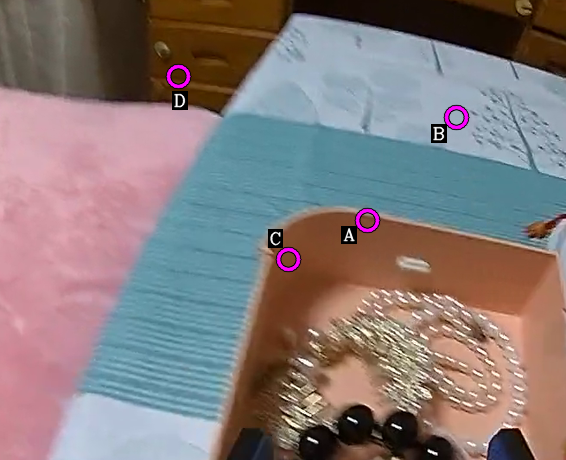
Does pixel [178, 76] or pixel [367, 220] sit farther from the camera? Pixel [178, 76] is deeper.
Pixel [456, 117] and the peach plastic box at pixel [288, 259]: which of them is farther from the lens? That's pixel [456, 117].
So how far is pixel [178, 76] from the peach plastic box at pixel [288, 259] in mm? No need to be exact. Best guess: 1114 mm.
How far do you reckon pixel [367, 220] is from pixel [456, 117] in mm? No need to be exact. My estimate is 212 mm.
